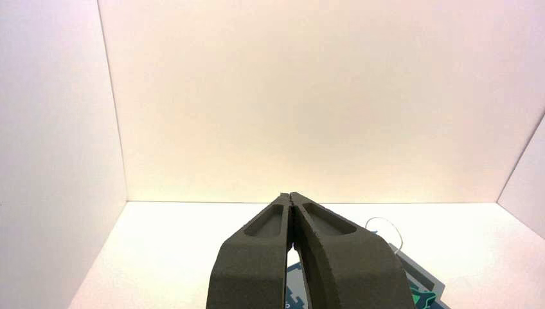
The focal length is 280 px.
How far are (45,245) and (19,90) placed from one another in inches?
8.94

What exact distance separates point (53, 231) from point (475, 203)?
1070mm

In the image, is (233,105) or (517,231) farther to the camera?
(517,231)

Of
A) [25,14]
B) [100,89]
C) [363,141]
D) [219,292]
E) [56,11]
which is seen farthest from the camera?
[363,141]

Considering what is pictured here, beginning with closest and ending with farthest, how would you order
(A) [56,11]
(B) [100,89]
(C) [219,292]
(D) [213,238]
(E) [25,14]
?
(C) [219,292] → (E) [25,14] → (A) [56,11] → (B) [100,89] → (D) [213,238]

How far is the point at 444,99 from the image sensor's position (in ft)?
2.294

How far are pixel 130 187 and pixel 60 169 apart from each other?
28.3 centimetres

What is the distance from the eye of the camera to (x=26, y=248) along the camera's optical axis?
0.376 m

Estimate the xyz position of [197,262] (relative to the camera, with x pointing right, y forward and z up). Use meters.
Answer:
(-0.155, 0.580, -0.225)

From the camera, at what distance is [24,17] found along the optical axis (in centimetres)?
35.7

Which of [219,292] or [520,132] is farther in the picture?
[520,132]

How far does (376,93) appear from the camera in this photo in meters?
0.672

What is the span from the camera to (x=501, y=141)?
2.538 feet

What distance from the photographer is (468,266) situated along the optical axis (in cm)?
62.9

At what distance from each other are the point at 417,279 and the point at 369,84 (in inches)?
16.75

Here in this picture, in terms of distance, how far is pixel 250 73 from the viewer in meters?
0.622

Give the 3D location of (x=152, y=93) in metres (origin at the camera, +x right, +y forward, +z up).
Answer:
(-0.266, 0.620, 0.137)

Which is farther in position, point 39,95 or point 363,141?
point 363,141

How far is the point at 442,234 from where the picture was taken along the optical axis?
28.50 inches

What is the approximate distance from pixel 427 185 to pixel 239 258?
2.909 ft

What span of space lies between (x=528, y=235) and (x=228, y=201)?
2.695 feet

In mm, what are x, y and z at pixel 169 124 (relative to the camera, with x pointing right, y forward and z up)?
(-241, 656, 72)

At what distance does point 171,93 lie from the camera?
0.624 meters
